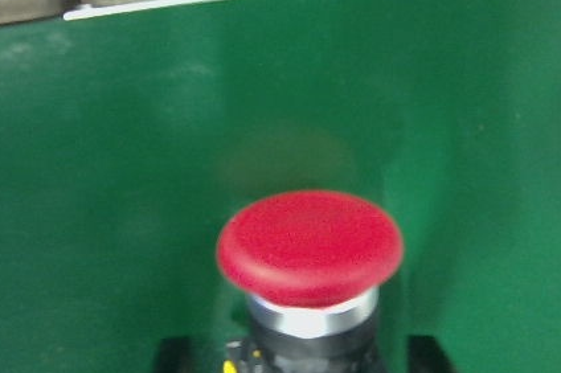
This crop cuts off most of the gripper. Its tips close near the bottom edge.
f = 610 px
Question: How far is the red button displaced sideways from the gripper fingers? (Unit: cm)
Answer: 0.1 centimeters right

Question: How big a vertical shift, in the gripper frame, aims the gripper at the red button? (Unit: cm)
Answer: 4.0 centimeters up

